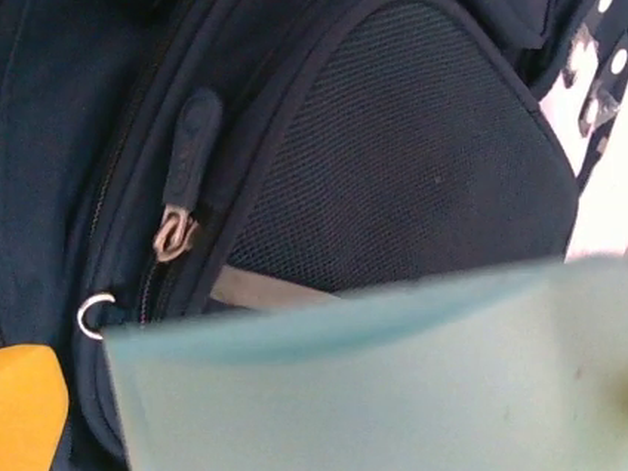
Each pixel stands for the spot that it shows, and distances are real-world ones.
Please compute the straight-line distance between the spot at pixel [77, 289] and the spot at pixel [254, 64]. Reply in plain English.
I get 7.7 centimeters.

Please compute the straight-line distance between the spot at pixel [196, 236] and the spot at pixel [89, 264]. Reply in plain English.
I get 3.0 centimeters.

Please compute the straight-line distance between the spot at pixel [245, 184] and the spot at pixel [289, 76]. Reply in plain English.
I get 3.0 centimeters.

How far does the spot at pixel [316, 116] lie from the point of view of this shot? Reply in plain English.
15.2 centimeters or so.

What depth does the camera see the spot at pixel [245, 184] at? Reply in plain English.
About 14.6 centimeters.

